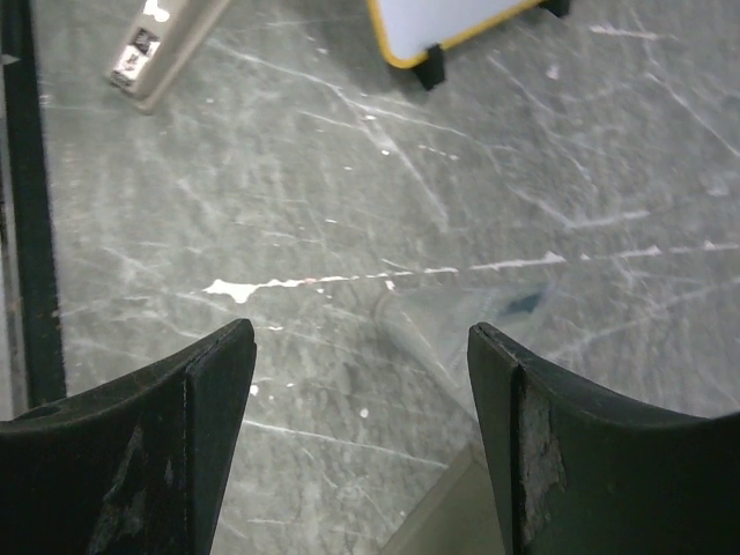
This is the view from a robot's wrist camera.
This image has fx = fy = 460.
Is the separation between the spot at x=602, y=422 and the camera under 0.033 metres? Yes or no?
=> no
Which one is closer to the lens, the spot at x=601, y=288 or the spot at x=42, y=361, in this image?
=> spot at x=42, y=361
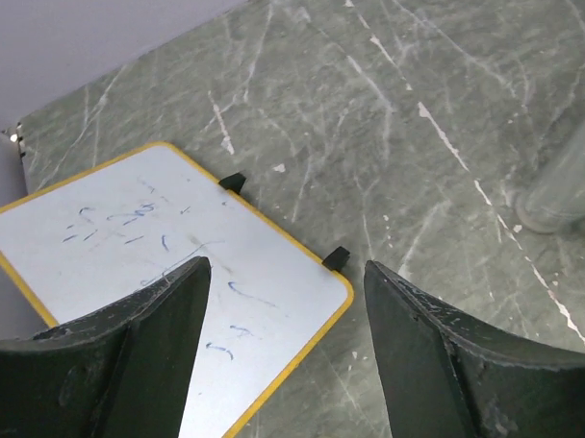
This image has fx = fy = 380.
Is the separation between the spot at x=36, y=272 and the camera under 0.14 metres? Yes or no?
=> no
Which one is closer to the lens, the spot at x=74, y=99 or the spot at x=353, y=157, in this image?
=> spot at x=353, y=157
